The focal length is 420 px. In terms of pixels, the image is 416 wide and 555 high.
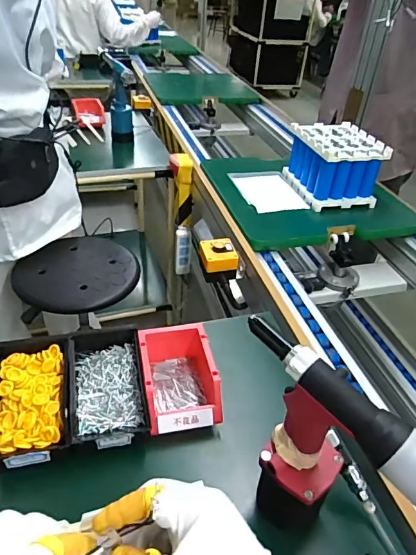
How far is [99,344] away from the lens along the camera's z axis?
673mm

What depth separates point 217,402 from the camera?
0.608m

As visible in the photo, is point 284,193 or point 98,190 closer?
point 284,193

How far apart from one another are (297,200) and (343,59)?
0.815m

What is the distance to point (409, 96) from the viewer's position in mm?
1409

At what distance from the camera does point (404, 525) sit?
512 millimetres

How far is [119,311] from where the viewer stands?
1.745 metres

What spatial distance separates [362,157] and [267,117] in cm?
98.3

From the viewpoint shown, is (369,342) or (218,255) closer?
(218,255)

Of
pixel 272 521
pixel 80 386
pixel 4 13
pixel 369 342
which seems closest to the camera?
pixel 272 521

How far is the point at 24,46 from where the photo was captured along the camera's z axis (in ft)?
2.997

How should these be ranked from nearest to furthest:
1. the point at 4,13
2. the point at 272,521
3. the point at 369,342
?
the point at 272,521
the point at 4,13
the point at 369,342

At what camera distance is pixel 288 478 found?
0.470 m

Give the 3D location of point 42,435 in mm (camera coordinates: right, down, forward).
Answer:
(-218, 207, 553)

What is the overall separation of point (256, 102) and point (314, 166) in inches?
38.65

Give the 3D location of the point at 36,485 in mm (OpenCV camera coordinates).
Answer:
(-223, 271, 551)

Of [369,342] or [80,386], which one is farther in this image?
[369,342]

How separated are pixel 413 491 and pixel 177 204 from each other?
1.152 m

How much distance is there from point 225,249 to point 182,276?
2.116 feet

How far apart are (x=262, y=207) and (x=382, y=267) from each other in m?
0.357

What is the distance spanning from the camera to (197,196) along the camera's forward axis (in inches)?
52.86

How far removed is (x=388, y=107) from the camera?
4.741ft

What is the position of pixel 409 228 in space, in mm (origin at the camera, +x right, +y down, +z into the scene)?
(519, -126, 1085)
